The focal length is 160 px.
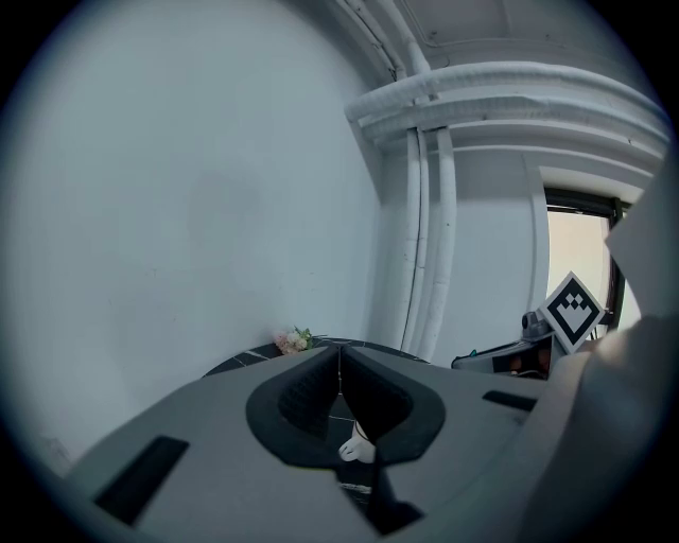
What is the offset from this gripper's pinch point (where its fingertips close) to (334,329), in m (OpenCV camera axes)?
(-0.039, 0.304, 0.829)

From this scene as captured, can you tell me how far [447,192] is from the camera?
755 millimetres

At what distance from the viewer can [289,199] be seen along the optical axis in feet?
1.99

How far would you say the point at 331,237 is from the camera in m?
0.83

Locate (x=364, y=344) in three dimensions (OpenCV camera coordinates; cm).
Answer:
(11.6, 34.9, 71.4)

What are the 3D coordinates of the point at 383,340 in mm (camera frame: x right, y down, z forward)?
(361, 584, 1238)

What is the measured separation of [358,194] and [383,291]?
0.75 m

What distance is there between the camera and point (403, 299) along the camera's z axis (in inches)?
35.37

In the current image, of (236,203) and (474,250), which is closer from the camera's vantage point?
(236,203)

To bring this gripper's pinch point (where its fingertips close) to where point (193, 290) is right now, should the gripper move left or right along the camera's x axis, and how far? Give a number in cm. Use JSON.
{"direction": "left", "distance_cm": 44.2}

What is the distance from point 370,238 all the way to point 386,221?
0.770ft

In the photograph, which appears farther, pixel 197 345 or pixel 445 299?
pixel 445 299

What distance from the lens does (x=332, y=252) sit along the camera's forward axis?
0.85 metres

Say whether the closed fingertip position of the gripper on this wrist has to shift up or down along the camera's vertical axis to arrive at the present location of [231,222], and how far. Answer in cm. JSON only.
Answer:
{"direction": "up", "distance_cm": 21.0}

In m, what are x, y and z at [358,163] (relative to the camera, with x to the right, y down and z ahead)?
(0.121, -0.710, 0.945)

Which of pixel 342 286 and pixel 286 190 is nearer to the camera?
pixel 286 190

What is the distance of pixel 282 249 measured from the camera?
61.7 centimetres

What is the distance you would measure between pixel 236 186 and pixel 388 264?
110.1 cm

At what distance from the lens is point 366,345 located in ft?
2.31

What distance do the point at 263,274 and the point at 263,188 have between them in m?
0.32

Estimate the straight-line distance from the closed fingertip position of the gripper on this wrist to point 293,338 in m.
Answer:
0.52

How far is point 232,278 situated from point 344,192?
728mm

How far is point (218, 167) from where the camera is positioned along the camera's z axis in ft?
1.24

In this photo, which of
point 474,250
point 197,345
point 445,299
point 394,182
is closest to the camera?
point 197,345

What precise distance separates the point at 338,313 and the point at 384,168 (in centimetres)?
126.6

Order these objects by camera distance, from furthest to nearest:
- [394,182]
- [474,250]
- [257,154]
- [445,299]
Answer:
[394,182] > [474,250] > [445,299] > [257,154]

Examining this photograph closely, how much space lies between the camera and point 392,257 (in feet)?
4.00
